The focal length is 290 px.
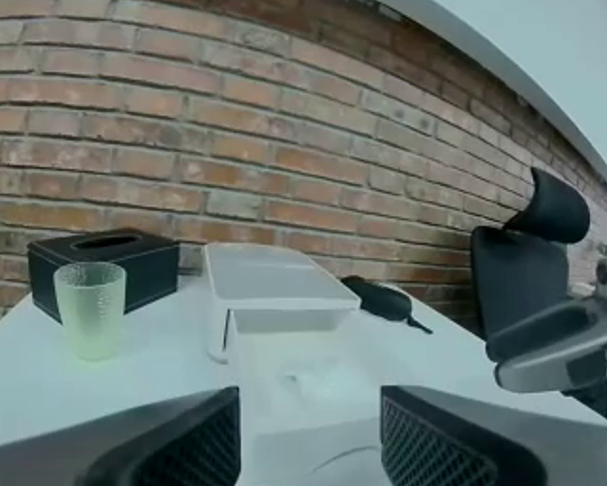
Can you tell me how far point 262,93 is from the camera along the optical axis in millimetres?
535

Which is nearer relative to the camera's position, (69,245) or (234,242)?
(69,245)

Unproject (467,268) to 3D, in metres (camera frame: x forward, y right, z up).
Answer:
(0.878, 0.555, -0.085)

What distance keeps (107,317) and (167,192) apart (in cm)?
31.3

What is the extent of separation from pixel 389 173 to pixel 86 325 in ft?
2.19

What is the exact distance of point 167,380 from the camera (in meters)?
0.27

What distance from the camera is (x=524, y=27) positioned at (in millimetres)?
566

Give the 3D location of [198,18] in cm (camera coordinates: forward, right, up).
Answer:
(45.3, -20.4, 43.4)

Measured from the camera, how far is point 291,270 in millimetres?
459

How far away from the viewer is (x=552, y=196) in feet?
1.83

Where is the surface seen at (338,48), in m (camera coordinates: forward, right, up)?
(0.561, 0.075, 0.432)

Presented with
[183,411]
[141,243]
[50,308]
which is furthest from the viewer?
[141,243]

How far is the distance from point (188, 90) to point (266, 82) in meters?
0.15

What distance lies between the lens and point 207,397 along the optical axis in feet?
0.28

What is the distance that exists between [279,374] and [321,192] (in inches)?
16.74

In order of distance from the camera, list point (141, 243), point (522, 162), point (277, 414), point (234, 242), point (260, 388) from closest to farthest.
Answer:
point (277, 414) < point (260, 388) < point (141, 243) < point (234, 242) < point (522, 162)

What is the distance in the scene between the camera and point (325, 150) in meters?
0.61

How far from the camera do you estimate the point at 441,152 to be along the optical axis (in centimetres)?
72.3

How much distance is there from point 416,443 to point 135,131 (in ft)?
1.94

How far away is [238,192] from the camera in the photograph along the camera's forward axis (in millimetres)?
566

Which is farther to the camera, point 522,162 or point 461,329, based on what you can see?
point 522,162

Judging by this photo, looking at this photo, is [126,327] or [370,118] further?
[370,118]

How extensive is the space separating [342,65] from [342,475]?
702mm
